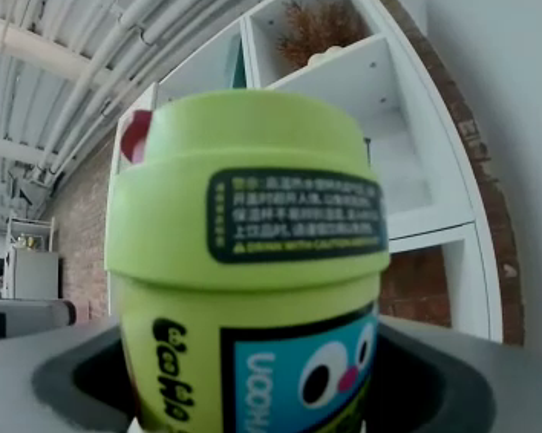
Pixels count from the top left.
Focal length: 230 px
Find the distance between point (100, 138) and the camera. About 1.913 m.
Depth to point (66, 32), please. About 1.065 m.
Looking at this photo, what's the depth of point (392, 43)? About 0.306 m.
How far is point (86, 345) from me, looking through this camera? About 0.062 m.
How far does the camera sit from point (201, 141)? About 0.058 m.
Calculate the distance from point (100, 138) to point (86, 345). About 2.631 m.
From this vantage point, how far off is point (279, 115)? About 0.059 m.
